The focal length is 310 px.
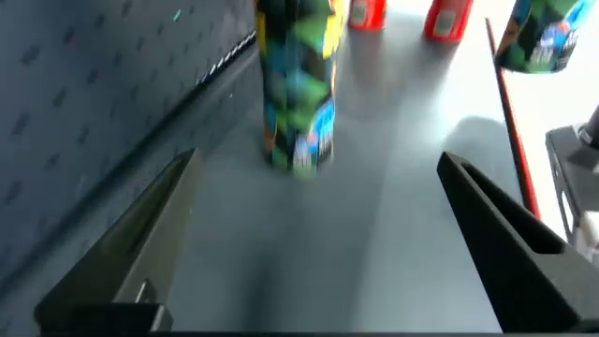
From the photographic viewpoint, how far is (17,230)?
0.224 m

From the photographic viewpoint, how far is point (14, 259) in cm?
22.3

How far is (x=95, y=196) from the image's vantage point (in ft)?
0.884
